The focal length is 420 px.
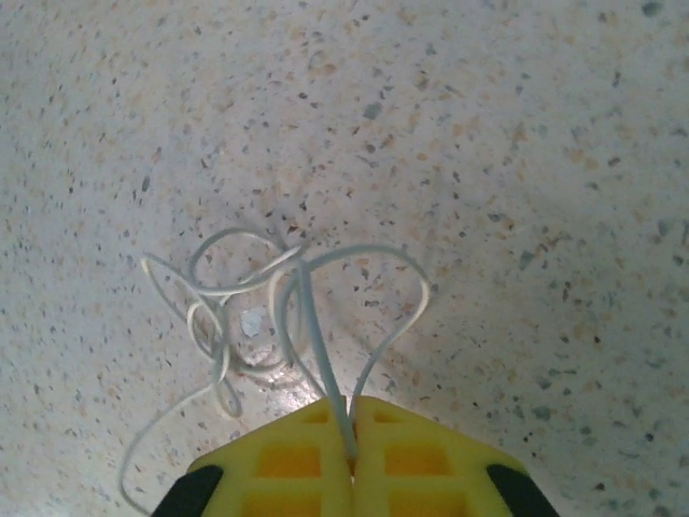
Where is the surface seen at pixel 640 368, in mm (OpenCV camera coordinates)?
(62, 23, 89)

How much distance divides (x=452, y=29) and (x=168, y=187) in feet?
0.328

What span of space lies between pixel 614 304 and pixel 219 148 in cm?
11.6

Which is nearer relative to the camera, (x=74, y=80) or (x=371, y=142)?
(x=371, y=142)

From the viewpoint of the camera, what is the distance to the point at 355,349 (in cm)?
11.5

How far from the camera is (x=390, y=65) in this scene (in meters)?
0.109

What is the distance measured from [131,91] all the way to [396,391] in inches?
5.33

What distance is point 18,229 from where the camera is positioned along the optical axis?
0.584ft

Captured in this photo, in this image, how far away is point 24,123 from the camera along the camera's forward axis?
174 millimetres

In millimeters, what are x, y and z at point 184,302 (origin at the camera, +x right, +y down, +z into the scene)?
(-54, 13, 140)

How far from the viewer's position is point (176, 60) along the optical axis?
0.139m

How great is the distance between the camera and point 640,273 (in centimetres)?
8.8

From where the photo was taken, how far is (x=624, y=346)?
0.090 meters

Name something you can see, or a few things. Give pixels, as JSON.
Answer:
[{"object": "pale white cable", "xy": [258, 312]}]

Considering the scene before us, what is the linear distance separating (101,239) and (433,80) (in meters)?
0.130

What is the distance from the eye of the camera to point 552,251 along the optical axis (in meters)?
0.095

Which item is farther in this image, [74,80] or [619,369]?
[74,80]

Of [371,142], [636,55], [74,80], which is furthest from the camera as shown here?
[74,80]
